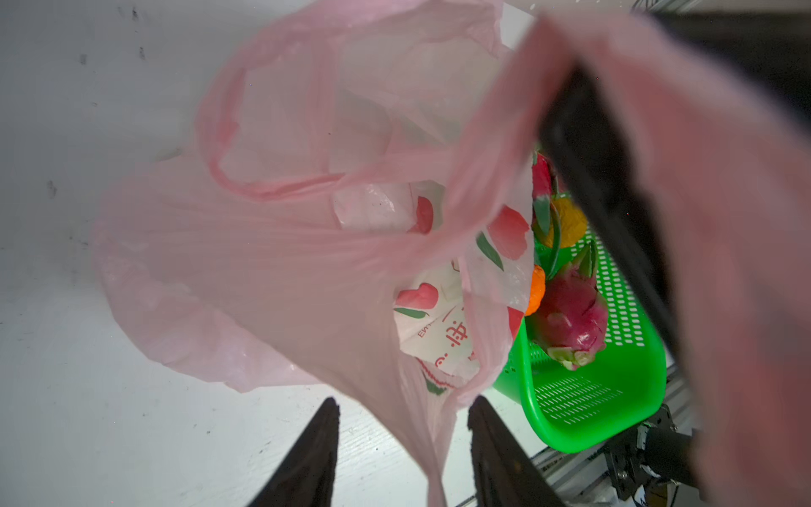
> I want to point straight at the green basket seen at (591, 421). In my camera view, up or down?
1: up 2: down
2
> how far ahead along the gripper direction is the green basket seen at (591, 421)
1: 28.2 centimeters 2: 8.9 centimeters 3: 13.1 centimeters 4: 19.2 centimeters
3
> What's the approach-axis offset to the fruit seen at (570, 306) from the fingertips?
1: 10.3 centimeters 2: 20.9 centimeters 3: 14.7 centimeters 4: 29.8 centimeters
2
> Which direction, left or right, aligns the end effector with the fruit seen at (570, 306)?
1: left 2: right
2
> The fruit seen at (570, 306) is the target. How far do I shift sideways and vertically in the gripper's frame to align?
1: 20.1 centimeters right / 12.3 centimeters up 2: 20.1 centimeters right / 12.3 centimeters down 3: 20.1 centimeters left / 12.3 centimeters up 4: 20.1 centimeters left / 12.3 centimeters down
2
